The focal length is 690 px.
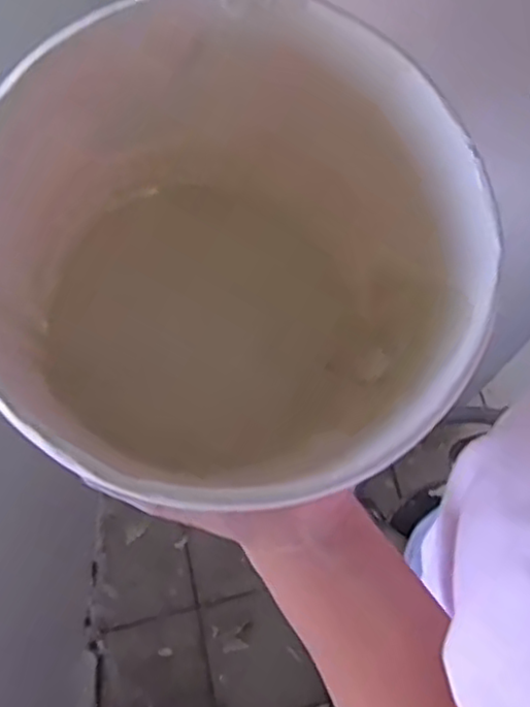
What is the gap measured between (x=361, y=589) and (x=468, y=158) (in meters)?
0.21

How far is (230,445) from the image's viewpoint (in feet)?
1.03

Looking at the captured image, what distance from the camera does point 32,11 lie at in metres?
0.95

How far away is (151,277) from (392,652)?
0.22 metres

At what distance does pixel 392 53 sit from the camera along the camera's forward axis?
0.756ft

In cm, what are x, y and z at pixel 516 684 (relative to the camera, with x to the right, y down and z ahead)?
(9.0, 11.8, 24.8)

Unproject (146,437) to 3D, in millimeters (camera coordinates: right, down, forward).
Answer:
(-50, 35, 302)

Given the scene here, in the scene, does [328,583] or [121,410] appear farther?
[328,583]

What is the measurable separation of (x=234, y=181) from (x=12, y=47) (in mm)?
796

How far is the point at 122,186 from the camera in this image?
12.92 inches

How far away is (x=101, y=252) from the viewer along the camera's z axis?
12.95 inches

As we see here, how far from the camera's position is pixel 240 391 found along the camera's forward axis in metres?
0.33

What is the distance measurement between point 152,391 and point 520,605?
173 mm

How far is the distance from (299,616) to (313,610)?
10mm

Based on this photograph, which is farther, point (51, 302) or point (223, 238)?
point (223, 238)

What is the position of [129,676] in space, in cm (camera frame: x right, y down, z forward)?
(-35.0, 83.8, 187.6)

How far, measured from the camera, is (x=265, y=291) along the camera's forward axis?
0.35 meters

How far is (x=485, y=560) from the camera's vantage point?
27.8 cm

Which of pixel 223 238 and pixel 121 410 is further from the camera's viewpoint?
pixel 223 238

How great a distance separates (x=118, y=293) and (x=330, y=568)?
165 mm

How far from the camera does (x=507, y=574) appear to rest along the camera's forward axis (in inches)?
10.21
